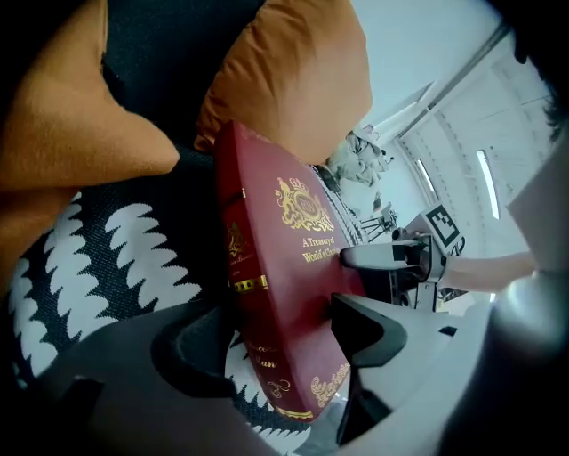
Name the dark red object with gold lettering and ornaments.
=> A hardcover book
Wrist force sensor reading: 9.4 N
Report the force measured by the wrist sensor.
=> 9.4 N
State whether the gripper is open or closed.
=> The gripper is open, with its jaws apart.
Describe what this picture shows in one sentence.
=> A gripper is positioned around a dark red book with gold decoration, which rests on a black and white patterned fabric near orange cushions in a bright room.
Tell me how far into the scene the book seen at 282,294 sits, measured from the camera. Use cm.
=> Along the camera's viewing axis, the book seen at 282,294 is 8.1 cm out.
